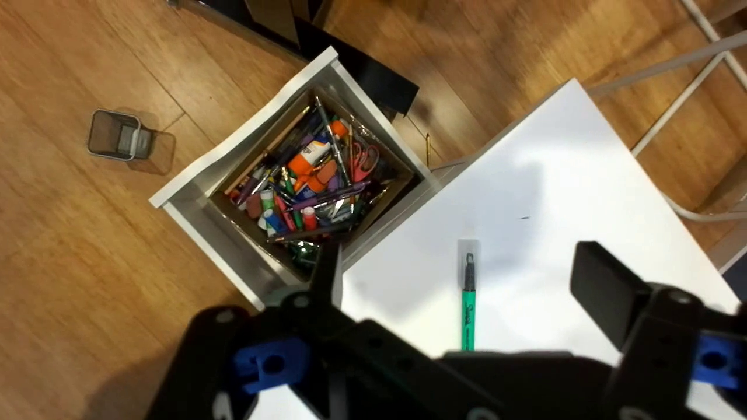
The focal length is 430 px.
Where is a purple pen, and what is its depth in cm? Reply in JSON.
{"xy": [327, 198], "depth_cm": 66.3}
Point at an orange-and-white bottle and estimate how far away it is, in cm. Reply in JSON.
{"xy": [309, 156], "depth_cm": 65.1}
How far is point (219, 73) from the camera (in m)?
1.021
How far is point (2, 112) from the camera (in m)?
0.974
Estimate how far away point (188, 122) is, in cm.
102.1
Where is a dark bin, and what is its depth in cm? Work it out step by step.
Location: (105, 136)
Opposite edges: (116, 159), (126, 113)
Span in pixels = sqrt((126 - 116)^2 + (159 - 113)^2) = 47 px
Real span: about 10.4 cm
Depth = focal length * real span / span in pixels = 430 * 10.4 / 47 = 95.1 cm
